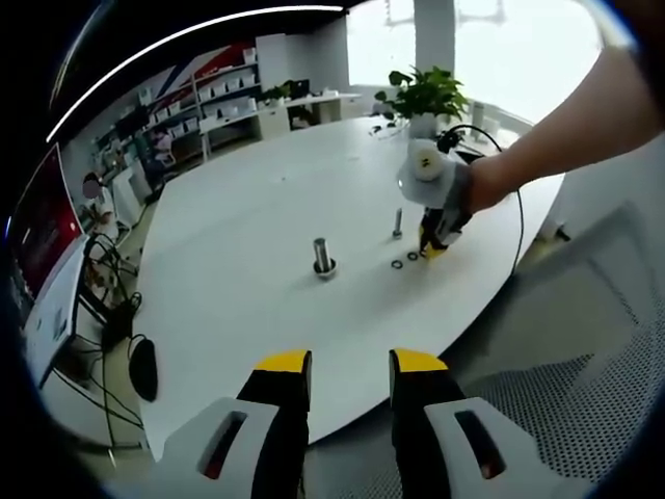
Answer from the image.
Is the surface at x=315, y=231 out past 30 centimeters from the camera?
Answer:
Yes.
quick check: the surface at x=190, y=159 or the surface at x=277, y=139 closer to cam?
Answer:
The surface at x=277, y=139.
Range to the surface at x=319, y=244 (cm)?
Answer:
Approximately 30.8 centimeters.
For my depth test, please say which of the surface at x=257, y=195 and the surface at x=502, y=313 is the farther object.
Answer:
The surface at x=257, y=195.
